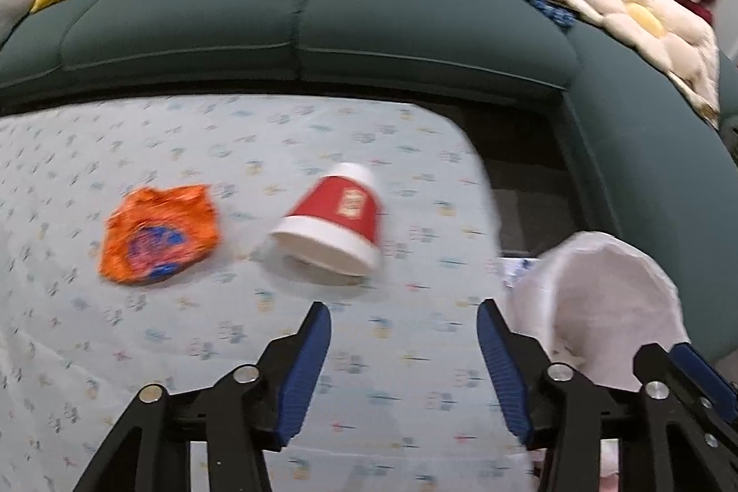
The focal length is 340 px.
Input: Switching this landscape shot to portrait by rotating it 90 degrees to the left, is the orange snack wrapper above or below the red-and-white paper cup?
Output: Below
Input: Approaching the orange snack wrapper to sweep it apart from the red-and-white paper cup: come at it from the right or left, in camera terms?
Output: Right
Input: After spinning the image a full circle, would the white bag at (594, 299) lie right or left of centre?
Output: Right
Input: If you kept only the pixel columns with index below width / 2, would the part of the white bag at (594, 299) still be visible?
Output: No
